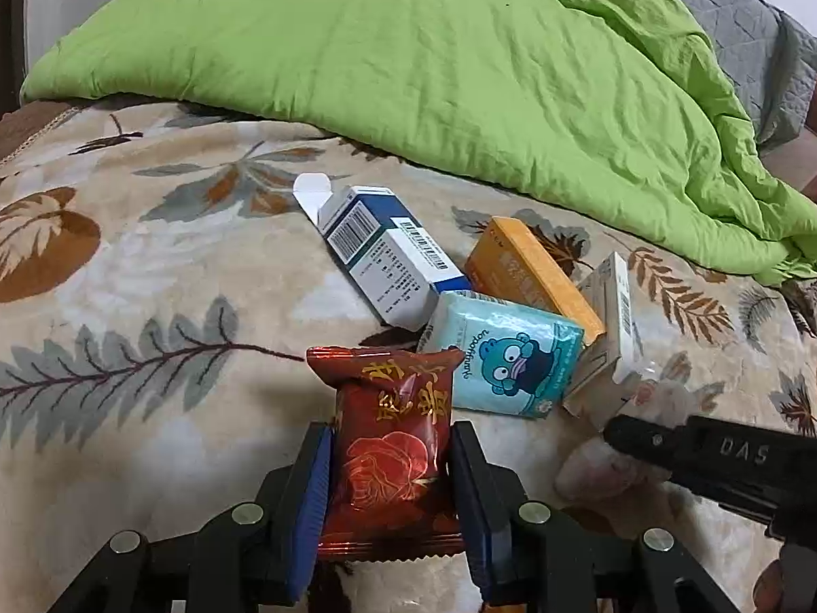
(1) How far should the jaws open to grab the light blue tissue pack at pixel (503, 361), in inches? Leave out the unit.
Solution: 2.2
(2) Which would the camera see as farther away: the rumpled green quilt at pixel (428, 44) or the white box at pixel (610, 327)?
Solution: rumpled green quilt
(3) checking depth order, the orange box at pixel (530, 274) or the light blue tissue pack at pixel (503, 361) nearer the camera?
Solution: light blue tissue pack
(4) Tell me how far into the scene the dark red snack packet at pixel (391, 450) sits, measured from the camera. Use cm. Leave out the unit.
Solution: 10.6
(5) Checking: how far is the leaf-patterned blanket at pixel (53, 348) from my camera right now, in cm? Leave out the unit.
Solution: 16.0
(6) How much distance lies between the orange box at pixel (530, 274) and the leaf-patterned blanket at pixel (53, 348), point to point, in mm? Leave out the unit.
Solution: 264
